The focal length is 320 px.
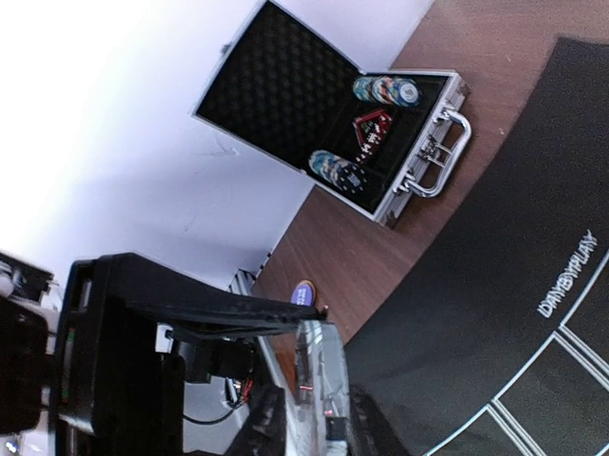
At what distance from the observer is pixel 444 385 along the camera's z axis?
0.238 meters

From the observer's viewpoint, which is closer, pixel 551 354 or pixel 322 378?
pixel 322 378

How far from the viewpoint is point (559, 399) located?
0.524 feet

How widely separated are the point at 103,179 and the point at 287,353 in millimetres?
410

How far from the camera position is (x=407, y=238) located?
0.345 meters

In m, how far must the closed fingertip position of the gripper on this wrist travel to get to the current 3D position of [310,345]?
0.019

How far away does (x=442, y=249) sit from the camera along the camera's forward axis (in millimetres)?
293

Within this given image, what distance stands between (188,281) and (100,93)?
0.463 m

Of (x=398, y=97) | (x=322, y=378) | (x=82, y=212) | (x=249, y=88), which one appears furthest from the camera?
(x=82, y=212)

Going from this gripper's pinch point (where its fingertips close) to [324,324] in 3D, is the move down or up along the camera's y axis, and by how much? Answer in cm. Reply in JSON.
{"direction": "up", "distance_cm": 2.3}

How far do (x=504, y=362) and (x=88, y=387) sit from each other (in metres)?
0.266

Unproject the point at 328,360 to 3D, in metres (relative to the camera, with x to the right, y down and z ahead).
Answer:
(0.006, 0.040, 0.089)

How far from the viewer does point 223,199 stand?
0.557m

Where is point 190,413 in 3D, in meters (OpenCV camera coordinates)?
(-0.264, 0.422, 0.606)

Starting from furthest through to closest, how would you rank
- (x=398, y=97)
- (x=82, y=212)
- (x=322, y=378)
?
(x=82, y=212), (x=398, y=97), (x=322, y=378)

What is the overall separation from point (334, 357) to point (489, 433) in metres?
0.207

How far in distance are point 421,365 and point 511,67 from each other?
340 mm

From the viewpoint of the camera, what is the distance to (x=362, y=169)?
0.425m

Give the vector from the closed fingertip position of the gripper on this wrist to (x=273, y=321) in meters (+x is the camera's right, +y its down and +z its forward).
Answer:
(-0.014, -0.020, 0.020)

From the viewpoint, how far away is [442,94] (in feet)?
1.085

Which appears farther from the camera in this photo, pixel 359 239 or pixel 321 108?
pixel 321 108

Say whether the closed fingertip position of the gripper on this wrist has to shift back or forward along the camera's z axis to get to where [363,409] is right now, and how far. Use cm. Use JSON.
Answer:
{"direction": "back", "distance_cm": 1.8}

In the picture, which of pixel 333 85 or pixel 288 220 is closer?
pixel 333 85

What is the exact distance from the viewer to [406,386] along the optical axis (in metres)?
0.265

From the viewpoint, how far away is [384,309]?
318 millimetres

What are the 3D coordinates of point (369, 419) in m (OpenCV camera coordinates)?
(0.015, 0.048, 0.069)

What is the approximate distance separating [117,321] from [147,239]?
1.626 ft
